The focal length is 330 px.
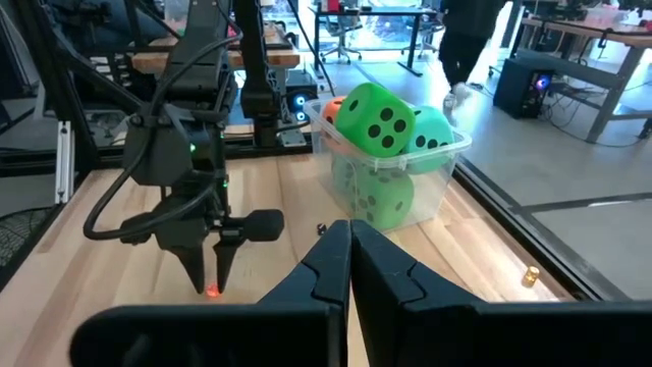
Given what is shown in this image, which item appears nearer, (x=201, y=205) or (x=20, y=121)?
(x=201, y=205)

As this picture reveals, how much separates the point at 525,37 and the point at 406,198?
3.92m

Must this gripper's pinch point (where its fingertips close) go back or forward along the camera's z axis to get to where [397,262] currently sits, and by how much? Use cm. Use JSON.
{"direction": "back", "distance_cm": 3.4}

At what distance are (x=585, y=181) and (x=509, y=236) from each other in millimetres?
2321

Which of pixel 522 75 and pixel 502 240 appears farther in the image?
pixel 522 75

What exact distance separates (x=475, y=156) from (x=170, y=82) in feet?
8.51

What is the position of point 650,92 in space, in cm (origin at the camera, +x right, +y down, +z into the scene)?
(317.9, -85.9, 319.7)

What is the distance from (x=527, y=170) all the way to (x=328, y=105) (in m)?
2.35

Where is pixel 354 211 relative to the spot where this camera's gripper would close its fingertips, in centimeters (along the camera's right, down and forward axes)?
(3.8, 3.2, 43.2)

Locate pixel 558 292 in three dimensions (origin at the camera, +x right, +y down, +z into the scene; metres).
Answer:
(0.314, 0.149, 0.438)

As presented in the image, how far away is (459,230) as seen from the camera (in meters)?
0.54

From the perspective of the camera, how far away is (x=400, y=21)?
4.61 meters

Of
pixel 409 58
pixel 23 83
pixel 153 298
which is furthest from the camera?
pixel 409 58

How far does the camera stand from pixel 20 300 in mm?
407

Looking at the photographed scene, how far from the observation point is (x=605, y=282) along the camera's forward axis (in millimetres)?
1542

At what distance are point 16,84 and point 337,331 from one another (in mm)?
4486

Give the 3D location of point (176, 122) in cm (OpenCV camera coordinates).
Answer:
(-13.3, -5.2, 29.8)

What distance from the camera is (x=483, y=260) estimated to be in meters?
0.48

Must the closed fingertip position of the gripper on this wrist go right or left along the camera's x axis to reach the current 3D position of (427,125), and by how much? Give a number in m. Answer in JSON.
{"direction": "right", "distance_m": 0.134}

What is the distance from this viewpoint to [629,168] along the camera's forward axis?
246.2 centimetres

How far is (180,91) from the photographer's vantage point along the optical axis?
13.85 inches

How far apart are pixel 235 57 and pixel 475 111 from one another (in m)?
2.90

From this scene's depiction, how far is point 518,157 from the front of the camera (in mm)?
2558

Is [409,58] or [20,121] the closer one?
[20,121]

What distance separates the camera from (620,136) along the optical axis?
2956 millimetres

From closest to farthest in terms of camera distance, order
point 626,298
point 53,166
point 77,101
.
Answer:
point 77,101 < point 53,166 < point 626,298

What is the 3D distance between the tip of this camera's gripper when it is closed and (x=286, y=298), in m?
0.05
